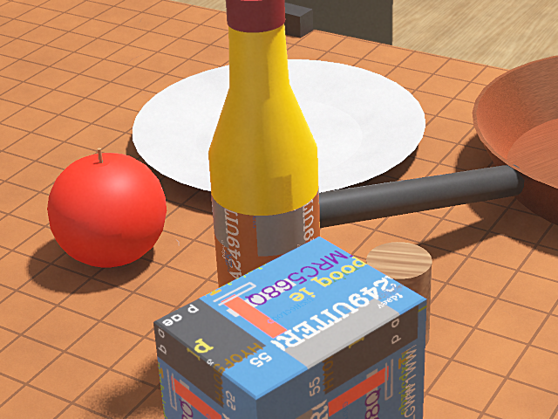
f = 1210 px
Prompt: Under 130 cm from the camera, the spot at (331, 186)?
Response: Yep.

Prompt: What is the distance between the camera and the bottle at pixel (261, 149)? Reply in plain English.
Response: The depth of the bottle at pixel (261, 149) is 63.2 cm.

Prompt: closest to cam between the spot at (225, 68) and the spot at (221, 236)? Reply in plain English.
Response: Measured from the camera, the closer of the spot at (225, 68) and the spot at (221, 236) is the spot at (221, 236).

